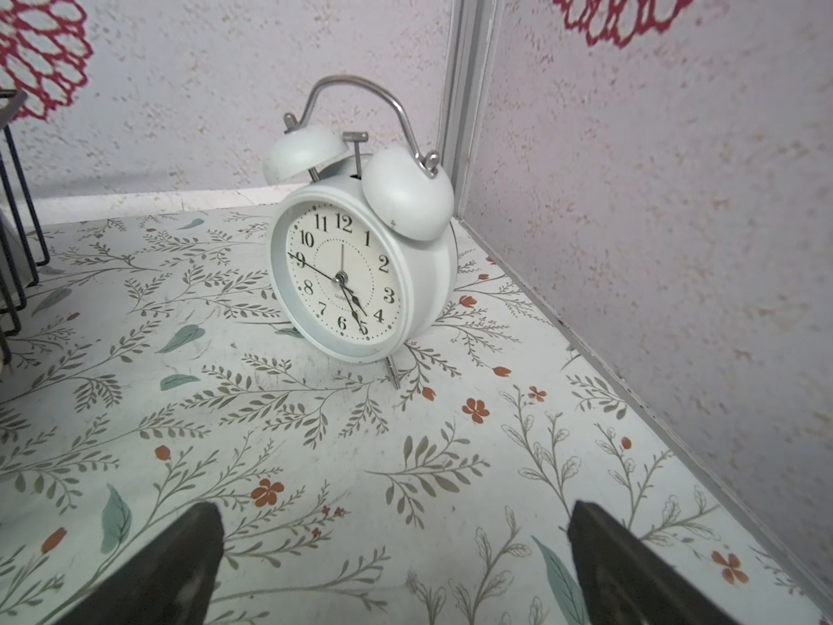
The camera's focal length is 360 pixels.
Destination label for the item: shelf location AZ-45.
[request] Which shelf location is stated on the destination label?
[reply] The stated shelf location is AZ-45.
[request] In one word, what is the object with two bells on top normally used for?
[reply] Timekeeping
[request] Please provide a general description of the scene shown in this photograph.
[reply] A white twin-bell alarm clock stands on a surface covered with a leaf and flower pattern, near a corner between two pale, speckled walls. Part of a dark wire object is visible at the left edge, and red lattice-like decorations appear on the walls. Two dark, blurred gripper fingers extend into the view from the bottom.
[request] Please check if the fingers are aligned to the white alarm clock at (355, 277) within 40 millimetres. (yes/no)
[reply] yes
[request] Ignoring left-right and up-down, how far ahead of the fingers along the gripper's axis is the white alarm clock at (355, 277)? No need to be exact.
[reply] ~140 millimetres
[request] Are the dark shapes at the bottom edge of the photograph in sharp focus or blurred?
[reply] Blurred
